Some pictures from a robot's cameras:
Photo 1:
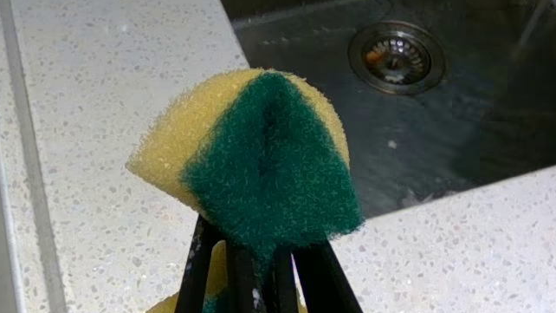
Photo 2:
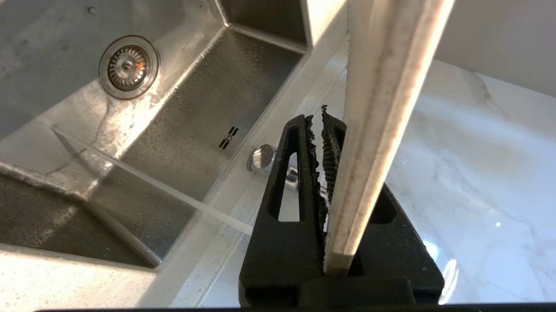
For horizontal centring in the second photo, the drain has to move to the right.
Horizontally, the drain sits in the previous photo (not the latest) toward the right.
